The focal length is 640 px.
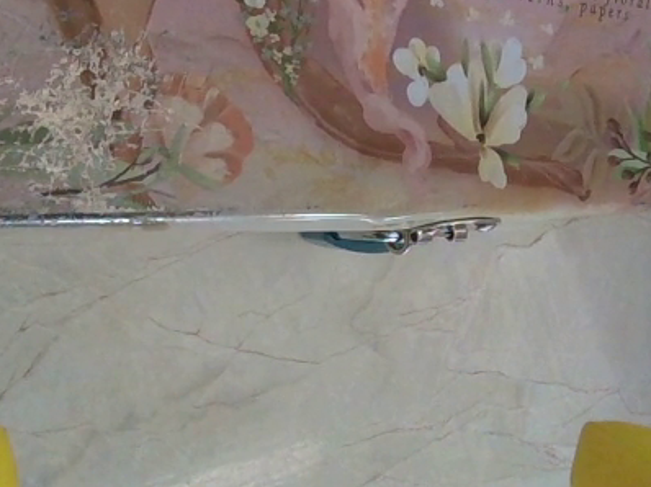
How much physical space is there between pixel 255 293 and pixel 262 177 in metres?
0.10

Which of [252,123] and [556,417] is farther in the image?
[556,417]

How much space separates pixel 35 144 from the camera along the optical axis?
0.09m

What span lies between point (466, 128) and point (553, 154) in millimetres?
27

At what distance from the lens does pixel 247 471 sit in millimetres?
206

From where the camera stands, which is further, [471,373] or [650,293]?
[650,293]

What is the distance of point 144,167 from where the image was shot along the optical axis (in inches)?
3.83

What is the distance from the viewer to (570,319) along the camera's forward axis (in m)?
0.28

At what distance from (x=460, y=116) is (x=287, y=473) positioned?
0.14m

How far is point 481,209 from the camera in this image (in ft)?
0.45

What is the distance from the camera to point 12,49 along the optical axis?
0.09m

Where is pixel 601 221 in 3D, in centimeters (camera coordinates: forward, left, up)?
(29.1, -12.2, 1.0)

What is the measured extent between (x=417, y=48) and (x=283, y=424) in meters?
0.13

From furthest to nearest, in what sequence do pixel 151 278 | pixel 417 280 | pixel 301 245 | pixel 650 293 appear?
pixel 650 293 > pixel 417 280 > pixel 301 245 > pixel 151 278

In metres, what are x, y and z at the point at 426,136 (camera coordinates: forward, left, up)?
(0.127, -0.020, 0.021)

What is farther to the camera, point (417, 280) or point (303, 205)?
point (417, 280)

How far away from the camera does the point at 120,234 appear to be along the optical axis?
0.590 ft

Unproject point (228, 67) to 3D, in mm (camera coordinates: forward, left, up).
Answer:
(104, 16, 29)

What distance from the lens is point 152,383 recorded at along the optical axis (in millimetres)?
188

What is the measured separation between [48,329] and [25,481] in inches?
1.63

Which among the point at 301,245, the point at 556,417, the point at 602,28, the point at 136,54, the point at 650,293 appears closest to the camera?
the point at 136,54

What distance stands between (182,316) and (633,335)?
0.723ft

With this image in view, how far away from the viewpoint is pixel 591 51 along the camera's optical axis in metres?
0.15
